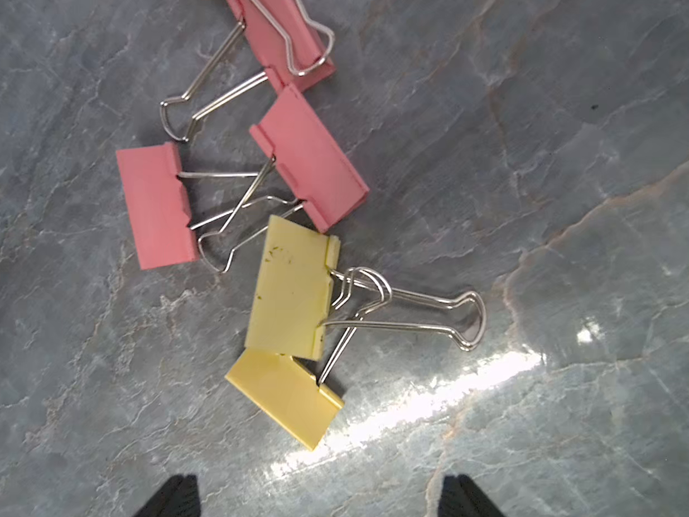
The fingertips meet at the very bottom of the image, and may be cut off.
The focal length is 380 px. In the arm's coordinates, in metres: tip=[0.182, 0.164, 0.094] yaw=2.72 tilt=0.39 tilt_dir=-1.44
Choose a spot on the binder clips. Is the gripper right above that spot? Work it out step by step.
Binder clips: pixel (289, 288)
Going straight down, the gripper lands at: (355, 376)
Error right in the image ≈ -0.025 m
Error up in the image ≈ 0.041 m
Image right, in the arm's axes = (cos(yaw), sin(yaw)) = (cos(2.72), sin(2.72)) = (-0.912, 0.409)
Image up, in the arm's axes = (-sin(yaw), cos(yaw)) = (-0.409, -0.912)
Move = error right × image right + error up × image up = -0.025 × (-0.912, 0.409) + 0.041 × (-0.409, -0.912) = (0.006, -0.048) m
Goal = tip + move = (0.182, 0.164) + (0.006, -0.048) = (0.188, 0.116) m
Distance to move = √(0.006² + (-0.048)²) = 0.048 m
Lined up (within 0.02 m)? 0.048 ≥ 0.02, so no
